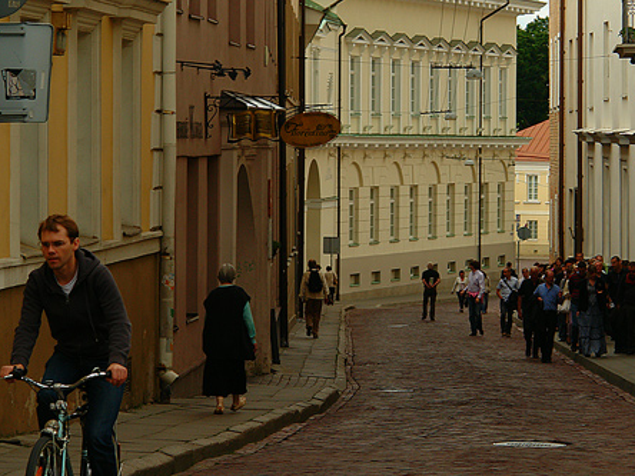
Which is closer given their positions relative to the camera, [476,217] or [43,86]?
[43,86]

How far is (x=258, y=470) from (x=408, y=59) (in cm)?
5879

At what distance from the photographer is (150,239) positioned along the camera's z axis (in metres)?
19.2

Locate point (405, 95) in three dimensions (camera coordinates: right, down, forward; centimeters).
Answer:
(350, -570, 7224)

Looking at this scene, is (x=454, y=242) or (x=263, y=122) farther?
(x=454, y=242)

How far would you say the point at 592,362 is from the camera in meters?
29.0

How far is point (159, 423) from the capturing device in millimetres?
16728

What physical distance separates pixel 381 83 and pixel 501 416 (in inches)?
2017

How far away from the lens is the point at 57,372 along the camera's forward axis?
8913mm

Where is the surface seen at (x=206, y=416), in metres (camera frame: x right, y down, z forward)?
(-1.07, 1.72, 17.71)

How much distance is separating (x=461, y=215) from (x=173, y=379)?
57.8 metres

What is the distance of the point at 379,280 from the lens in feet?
226

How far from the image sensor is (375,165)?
69340mm

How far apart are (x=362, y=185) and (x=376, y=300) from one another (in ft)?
14.9

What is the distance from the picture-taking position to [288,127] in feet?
88.7

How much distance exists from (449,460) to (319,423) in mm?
4617

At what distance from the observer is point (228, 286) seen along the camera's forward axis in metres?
18.2

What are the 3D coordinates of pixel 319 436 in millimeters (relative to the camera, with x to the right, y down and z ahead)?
(23, 1881, 17289)

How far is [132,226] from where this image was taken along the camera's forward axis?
61.7 ft

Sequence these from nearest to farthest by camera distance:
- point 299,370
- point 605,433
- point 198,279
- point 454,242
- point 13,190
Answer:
point 13,190, point 605,433, point 198,279, point 299,370, point 454,242

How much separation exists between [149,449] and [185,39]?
787 centimetres

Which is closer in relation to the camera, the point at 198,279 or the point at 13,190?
the point at 13,190

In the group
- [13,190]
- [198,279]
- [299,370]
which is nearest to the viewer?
[13,190]
